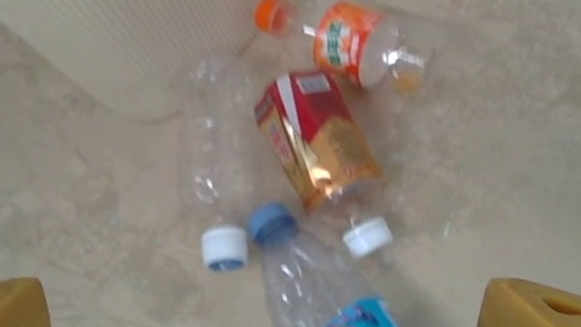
- sideways move needed to align with the white cap seen at (372, 234) in m? A rough figure will do.
- 0.07 m right, approximately.
- What is the remaining forward travel for the fingers to reach the white cap seen at (372, 234) in m? A rough figure will do.
- Approx. 0.22 m.
